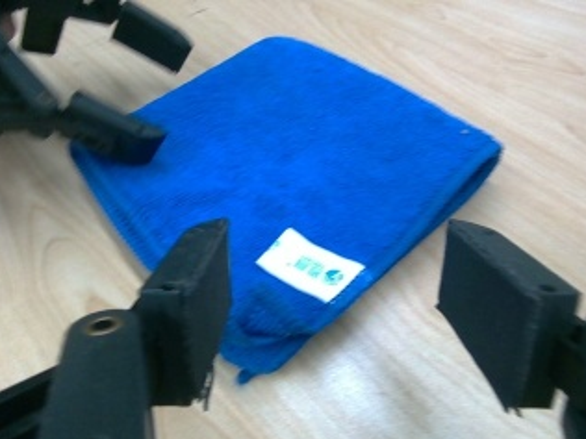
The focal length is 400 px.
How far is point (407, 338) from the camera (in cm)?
15.0
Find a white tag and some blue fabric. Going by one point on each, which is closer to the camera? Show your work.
White tag: at (306, 265), depth ≈ 15.3 cm
Blue fabric: at (306, 149), depth ≈ 18.8 cm
Compare the depths: 15.3 < 18.8
Closer to the camera: white tag
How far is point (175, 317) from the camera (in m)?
0.07
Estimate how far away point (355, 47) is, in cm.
27.1
